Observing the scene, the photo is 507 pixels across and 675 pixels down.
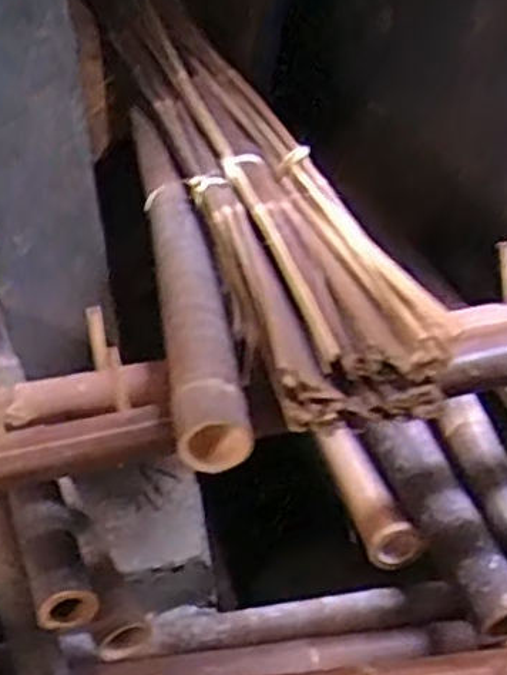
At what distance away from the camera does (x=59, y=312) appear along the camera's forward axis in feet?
4.825

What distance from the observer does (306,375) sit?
0.825 metres

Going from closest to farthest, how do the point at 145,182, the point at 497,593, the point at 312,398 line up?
the point at 312,398
the point at 497,593
the point at 145,182

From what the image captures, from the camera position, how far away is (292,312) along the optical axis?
3.022ft

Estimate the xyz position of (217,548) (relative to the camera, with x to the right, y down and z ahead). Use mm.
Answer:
(-86, 502, 1963)

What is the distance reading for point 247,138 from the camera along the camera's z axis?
1307mm

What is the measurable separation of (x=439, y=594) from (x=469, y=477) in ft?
0.661

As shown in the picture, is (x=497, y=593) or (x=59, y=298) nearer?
(x=497, y=593)

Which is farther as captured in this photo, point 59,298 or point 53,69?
point 59,298

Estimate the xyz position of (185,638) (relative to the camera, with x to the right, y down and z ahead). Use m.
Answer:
(-0.108, 0.486, 1.313)

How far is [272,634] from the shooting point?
132.8 centimetres

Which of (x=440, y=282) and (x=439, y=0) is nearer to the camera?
(x=439, y=0)

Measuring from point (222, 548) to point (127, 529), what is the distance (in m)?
0.242

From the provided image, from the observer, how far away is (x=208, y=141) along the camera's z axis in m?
1.224

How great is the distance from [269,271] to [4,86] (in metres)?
0.535

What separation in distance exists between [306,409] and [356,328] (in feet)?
0.314

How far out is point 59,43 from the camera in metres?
1.211

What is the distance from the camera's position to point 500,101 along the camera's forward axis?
124.6cm

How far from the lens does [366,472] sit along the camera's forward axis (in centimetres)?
138.0

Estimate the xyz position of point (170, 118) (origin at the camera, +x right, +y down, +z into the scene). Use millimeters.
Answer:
(-128, -325, 1325)

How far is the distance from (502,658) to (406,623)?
70.0 cm

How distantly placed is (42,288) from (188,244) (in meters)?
0.462

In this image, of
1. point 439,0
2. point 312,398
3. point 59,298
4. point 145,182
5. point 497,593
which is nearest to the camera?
point 312,398
